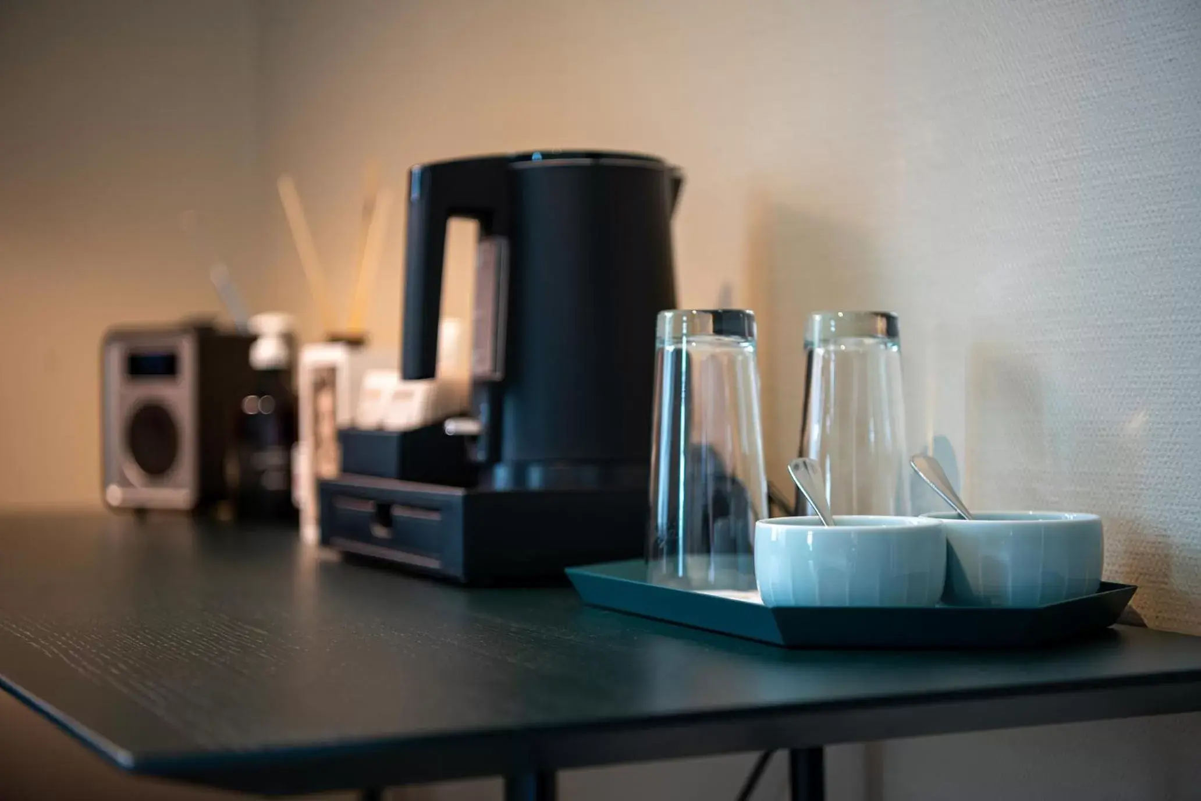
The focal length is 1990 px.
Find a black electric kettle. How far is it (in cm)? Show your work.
Location: (549, 309)
Opposite edges: (537, 153), (566, 486)
Apparent span = √((566 − 537)² + (486 − 153)²) = 334 px
Physical span ≈ 19.9 cm
Distance = focal length × physical span / apparent span = 1990 × 19.9 / 334 = 118.6 cm
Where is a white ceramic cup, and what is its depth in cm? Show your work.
Location: (850, 561)
Opposite edges: (754, 561), (944, 561)
Apparent span = 944 − 754 = 190 px
Physical span ≈ 8.6 cm
Distance = focal length × physical span / apparent span = 1990 × 8.6 / 190 = 90.1 cm
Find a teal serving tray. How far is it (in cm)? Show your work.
Location: (850, 617)
Opposite edges: (576, 588), (1115, 622)
Apparent span = √((1115 − 576)² + (622 − 588)²) = 540 px
Physical span ≈ 24.4 cm
Distance = focal length × physical span / apparent span = 1990 × 24.4 / 540 = 89.9 cm
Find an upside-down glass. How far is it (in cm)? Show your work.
Location: (705, 452)
Opposite edges: (703, 586), (710, 310)
Apparent span = √((710 − 703)² + (586 − 310)²) = 276 px
Physical span ≈ 14.1 cm
Distance = focal length × physical span / apparent span = 1990 × 14.1 / 276 = 101.7 cm
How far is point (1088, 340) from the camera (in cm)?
101.6
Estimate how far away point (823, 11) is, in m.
1.215
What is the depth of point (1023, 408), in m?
1.056
